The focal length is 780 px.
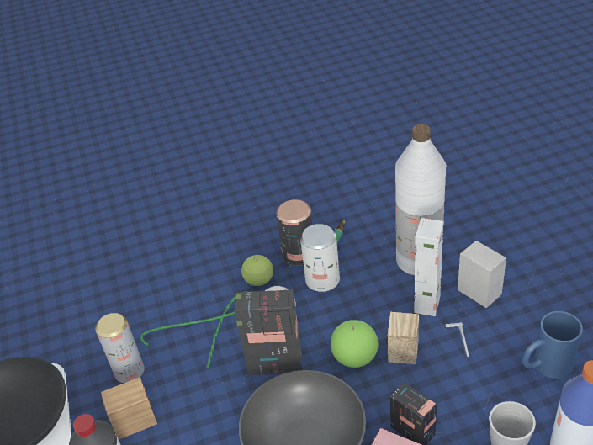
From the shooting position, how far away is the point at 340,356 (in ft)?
4.311

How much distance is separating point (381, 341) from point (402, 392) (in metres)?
0.194

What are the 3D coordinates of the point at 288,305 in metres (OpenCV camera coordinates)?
(-0.012, 0.132, 1.239)

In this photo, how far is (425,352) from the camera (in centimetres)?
135.9

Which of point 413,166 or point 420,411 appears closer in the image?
point 420,411

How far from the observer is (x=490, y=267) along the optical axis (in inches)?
53.49

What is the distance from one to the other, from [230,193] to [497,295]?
626 millimetres

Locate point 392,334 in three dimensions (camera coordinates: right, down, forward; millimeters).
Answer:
(160, 187, 1302)

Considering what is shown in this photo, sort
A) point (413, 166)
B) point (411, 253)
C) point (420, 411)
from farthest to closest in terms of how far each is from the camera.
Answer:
point (411, 253) → point (413, 166) → point (420, 411)

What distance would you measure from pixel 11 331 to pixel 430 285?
2.589 feet

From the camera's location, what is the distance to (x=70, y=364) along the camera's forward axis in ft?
4.640

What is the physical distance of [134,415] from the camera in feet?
4.153

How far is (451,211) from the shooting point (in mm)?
1618

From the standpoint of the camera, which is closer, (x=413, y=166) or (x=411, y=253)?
(x=413, y=166)

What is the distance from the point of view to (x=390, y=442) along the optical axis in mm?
1192

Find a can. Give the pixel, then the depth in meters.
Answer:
(293,229), 1.472 meters

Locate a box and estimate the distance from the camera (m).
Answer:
[428, 266], 1.334 m

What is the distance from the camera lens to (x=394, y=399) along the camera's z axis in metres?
1.192

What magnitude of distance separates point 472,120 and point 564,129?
209 mm
